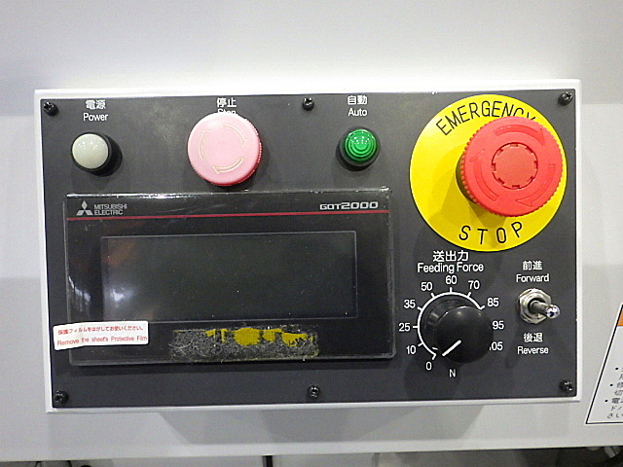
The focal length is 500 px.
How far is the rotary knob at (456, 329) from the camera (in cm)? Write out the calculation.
Opposite edges: (419, 328), (493, 329)
Actual size ≈ 3.2 cm
Apparent size = √((493 − 419)² + (329 − 328)²) = 74 px
Distance = focal length × actual size ÷ apparent size = 500 × 3.2 ÷ 74 = 21.6 cm
